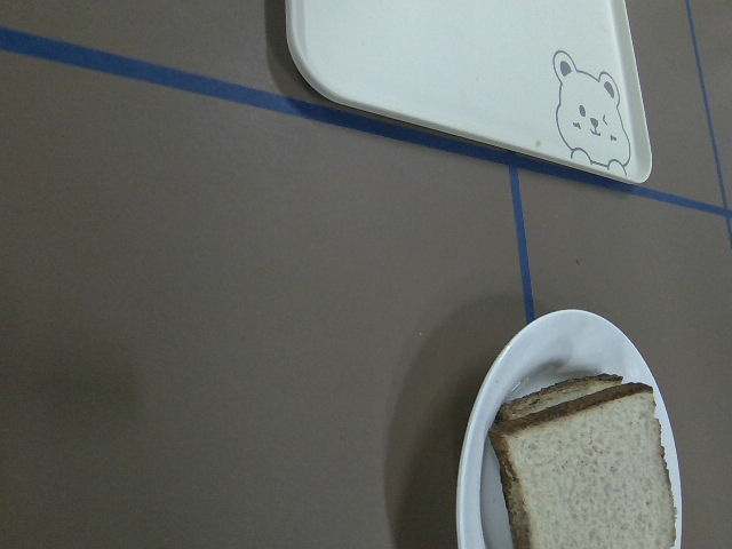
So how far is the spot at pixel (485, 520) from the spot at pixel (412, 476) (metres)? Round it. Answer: 0.06 m
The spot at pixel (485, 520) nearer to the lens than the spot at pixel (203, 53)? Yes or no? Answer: no
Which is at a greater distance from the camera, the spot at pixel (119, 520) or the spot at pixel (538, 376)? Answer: the spot at pixel (538, 376)
